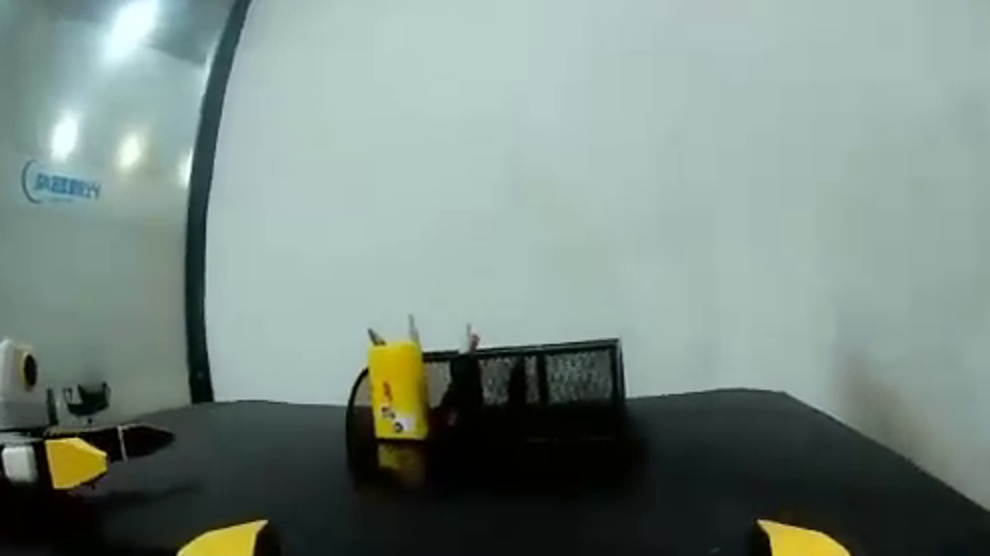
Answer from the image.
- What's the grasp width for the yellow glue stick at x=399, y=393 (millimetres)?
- Something like 47 millimetres.
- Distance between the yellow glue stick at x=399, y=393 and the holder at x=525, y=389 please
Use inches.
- 4.5 inches
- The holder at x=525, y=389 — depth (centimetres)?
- It's roughly 38.3 centimetres from the lens.
